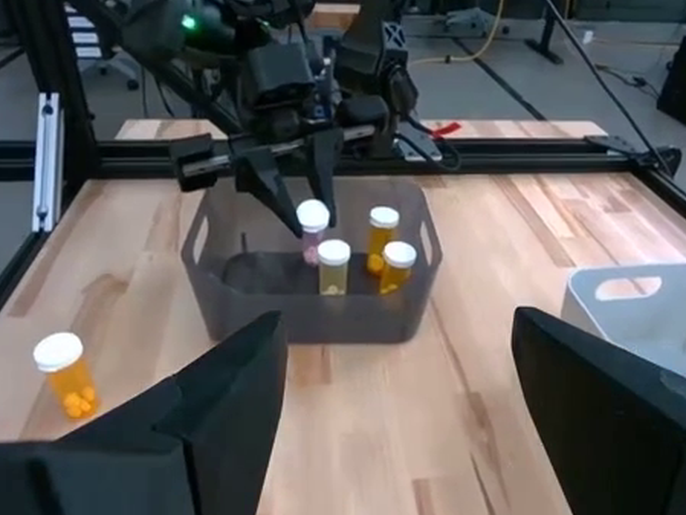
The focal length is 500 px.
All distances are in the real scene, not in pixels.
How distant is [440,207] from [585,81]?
3.685 meters

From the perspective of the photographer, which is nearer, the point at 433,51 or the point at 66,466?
the point at 66,466

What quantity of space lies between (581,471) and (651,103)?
13.079 feet

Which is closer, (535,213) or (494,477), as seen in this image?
(494,477)

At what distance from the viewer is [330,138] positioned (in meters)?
0.404

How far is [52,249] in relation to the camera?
49.7 cm

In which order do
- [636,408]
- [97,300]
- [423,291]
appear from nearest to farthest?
1. [636,408]
2. [423,291]
3. [97,300]

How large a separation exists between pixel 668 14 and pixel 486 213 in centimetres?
535.9

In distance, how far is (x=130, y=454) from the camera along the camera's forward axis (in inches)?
2.09

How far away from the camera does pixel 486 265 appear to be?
49.5 cm

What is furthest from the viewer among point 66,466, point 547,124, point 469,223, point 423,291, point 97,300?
point 547,124

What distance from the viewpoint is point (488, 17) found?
14.193ft

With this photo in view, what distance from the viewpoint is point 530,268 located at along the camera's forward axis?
0.492m

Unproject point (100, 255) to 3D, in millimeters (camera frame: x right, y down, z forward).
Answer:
(-235, -2, 492)

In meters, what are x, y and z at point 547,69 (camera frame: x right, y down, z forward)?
(1.610, -1.477, 3.814)

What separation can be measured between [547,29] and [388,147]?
168.99 inches

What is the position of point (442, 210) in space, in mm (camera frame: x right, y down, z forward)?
(115, -55, 574)

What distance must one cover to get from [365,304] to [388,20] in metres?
0.330

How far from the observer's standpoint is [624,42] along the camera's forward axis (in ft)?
14.166

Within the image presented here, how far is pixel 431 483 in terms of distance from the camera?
312mm

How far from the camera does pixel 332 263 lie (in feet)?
1.307

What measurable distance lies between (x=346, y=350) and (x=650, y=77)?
4196 millimetres

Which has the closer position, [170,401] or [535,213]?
[170,401]
